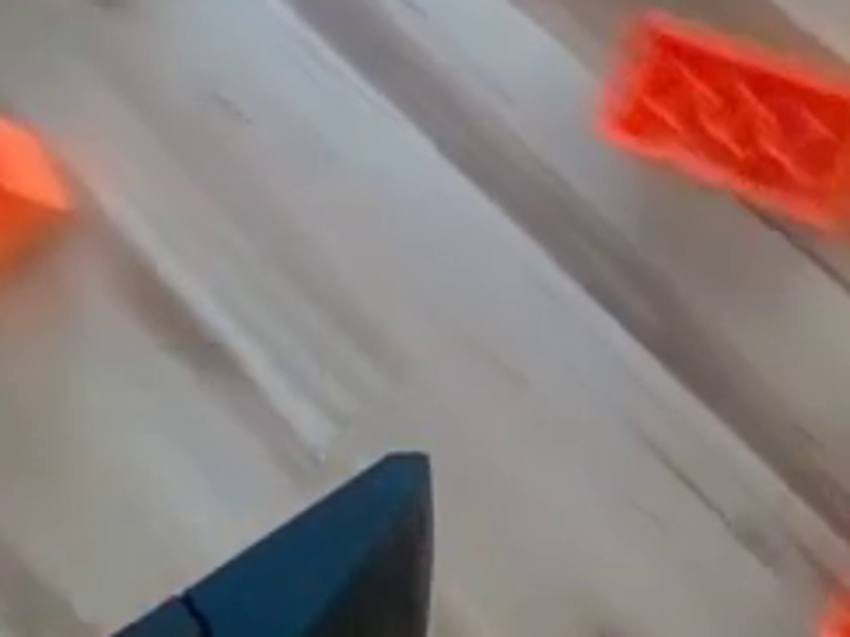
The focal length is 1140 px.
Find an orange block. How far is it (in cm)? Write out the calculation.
Position in the image: (753, 124)
Opposite edges: (725, 185), (772, 53)
Apparent size = sqrt((772 - 725)**2 + (185 - 53)**2) = 140 px
Real size ~ 3.3 cm
Depth = focal length * real size / apparent size = 1140 * 3.3 / 140 = 26.9 cm
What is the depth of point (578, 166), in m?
0.306
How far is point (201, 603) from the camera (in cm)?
7.3
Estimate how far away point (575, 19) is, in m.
0.310
